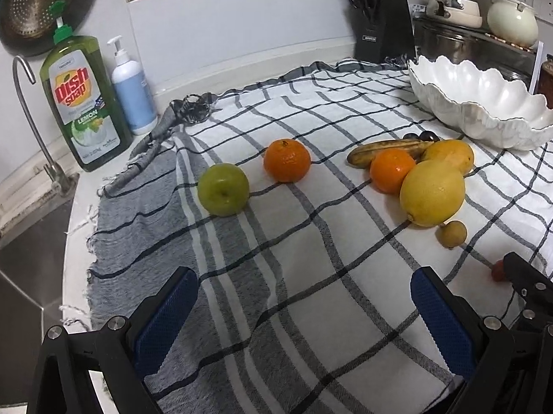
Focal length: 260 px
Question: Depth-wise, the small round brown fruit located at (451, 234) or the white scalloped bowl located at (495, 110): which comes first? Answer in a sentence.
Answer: In the depth comparison of the small round brown fruit located at (451, 234) and the white scalloped bowl located at (495, 110), the closer one is the small round brown fruit.

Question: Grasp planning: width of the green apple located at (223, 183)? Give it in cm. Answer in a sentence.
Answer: Width-wise, the green apple located at (223, 183) comes in at 4.6 cm.

